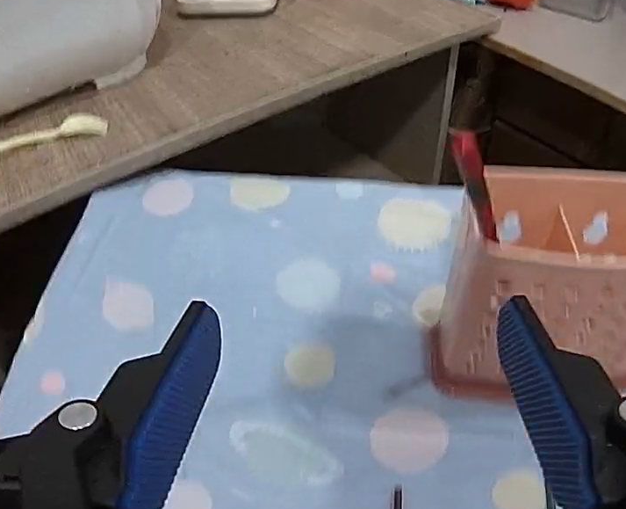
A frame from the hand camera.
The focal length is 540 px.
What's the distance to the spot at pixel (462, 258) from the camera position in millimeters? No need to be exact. Roughly 289 millimetres
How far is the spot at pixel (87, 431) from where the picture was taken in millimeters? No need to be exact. Roughly 77 millimetres
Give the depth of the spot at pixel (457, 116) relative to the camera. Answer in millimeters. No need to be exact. Roughly 924 millimetres
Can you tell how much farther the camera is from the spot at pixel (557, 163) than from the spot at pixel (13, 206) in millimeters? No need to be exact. Roughly 435 millimetres
